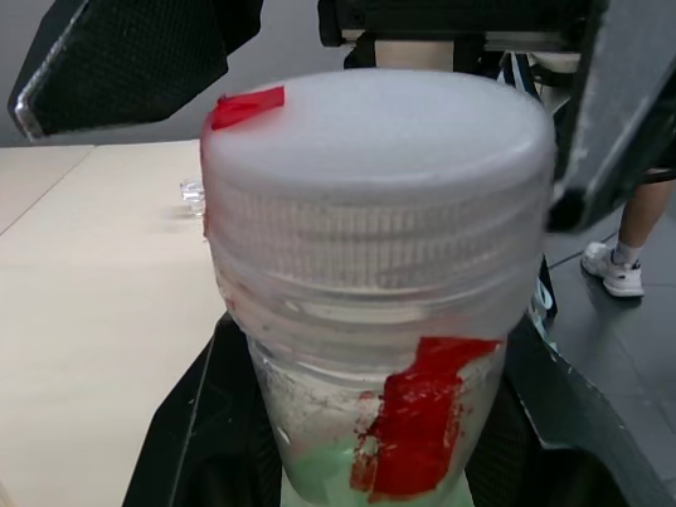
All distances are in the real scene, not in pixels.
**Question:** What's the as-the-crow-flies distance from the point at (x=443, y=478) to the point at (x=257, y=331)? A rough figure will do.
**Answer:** roughly 3 centimeters

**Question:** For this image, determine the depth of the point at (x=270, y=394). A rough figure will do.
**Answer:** That's 6 centimeters.

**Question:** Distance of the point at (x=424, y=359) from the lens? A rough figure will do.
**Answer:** The point at (x=424, y=359) sits about 5 centimeters away.

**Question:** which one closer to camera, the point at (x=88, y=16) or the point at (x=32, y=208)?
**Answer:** Should be the point at (x=88, y=16).

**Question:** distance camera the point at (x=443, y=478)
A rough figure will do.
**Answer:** 6 centimeters.

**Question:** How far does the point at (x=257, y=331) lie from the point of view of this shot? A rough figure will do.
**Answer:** Somewhere near 6 centimeters.

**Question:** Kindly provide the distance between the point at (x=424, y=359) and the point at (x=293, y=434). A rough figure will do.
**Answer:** Just about 2 centimeters.

